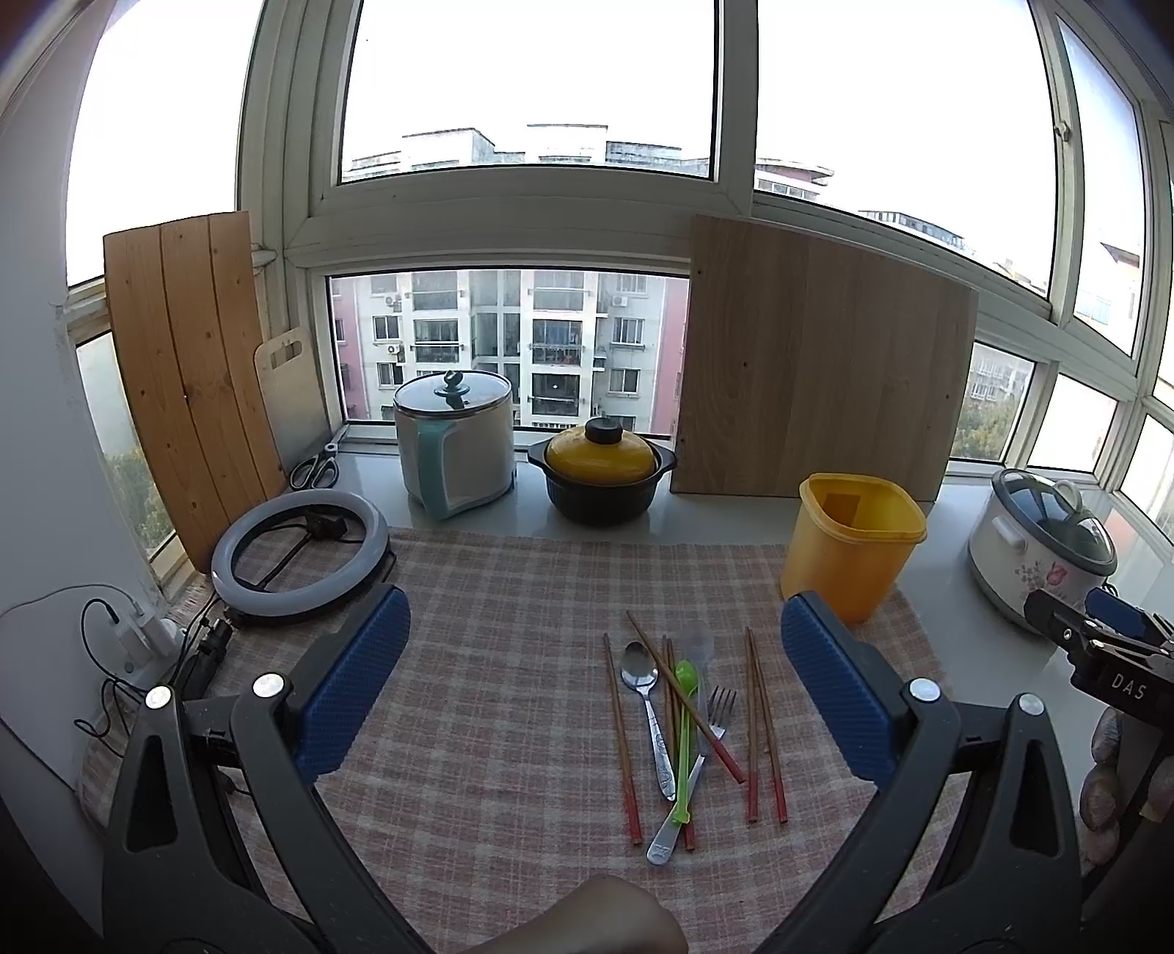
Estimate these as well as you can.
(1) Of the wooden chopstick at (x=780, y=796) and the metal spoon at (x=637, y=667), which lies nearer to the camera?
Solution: The wooden chopstick.
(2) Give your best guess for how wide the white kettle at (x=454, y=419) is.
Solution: Around 15.7cm.
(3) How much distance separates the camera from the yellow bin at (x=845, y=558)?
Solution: Around 38.7cm.
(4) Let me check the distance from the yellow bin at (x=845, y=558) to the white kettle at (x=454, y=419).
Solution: Around 46.9cm.
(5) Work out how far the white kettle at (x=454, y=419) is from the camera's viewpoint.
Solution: Around 54.0cm.
